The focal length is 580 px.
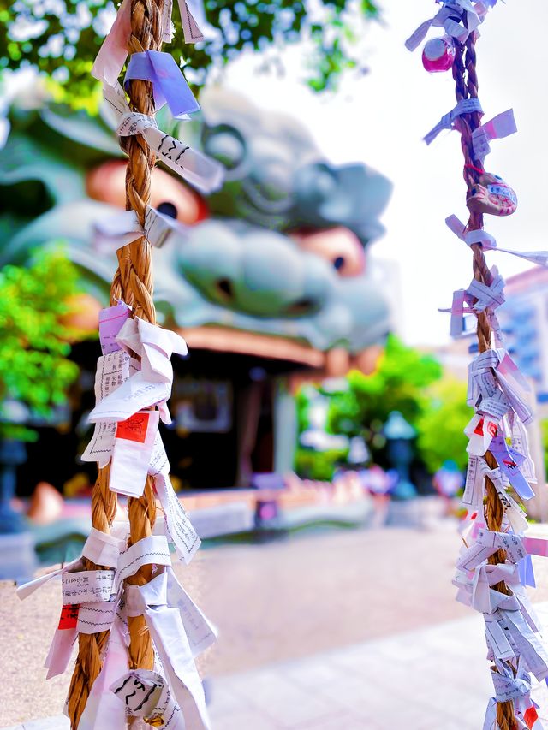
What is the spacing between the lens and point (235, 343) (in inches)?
213

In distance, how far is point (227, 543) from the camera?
14.9ft

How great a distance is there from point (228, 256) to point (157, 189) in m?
4.46

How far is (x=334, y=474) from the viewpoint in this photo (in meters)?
9.12

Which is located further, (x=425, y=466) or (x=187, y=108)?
(x=425, y=466)

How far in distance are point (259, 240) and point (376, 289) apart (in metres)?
1.63

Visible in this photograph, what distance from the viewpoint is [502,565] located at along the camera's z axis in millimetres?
557

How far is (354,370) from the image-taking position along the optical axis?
6598mm

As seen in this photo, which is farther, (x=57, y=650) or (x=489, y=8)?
(x=489, y=8)

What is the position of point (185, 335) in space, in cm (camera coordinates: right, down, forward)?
(-73, -25, 476)

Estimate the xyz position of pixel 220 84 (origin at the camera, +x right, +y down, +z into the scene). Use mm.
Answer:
(-181, -949, 1961)

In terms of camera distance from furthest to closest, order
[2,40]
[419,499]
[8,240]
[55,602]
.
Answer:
1. [419,499]
2. [8,240]
3. [2,40]
4. [55,602]

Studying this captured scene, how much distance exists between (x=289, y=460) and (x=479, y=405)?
579 centimetres

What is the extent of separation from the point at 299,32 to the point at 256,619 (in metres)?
2.69

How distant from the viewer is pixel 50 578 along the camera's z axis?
0.45 meters

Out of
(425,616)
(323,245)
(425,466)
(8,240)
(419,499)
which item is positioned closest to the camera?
(425,616)

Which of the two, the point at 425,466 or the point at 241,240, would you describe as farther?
the point at 425,466

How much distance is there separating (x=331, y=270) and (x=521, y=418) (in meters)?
5.51

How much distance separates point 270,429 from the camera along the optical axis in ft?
21.1

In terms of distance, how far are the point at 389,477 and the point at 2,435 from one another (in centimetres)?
558

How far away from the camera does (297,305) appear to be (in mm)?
5844

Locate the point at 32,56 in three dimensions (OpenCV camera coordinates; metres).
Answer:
(-0.69, -0.88, 1.66)

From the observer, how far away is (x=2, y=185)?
475 centimetres
